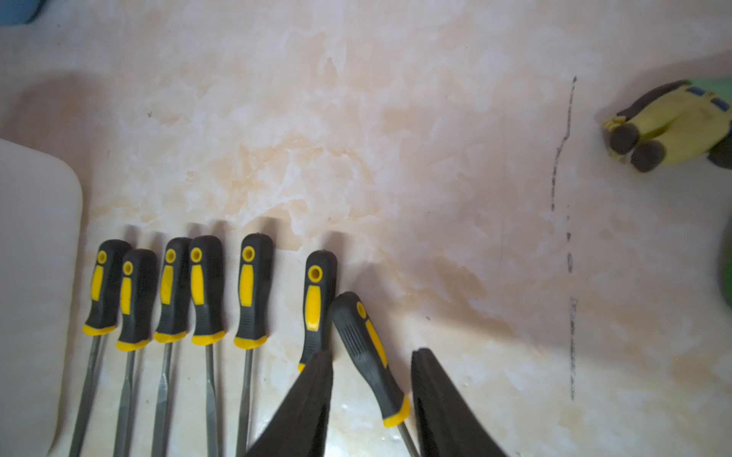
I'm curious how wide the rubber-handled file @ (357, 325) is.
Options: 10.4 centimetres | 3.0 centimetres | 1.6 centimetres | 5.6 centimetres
1.6 centimetres
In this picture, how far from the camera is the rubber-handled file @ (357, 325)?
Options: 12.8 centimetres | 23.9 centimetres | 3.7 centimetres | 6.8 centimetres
12.8 centimetres
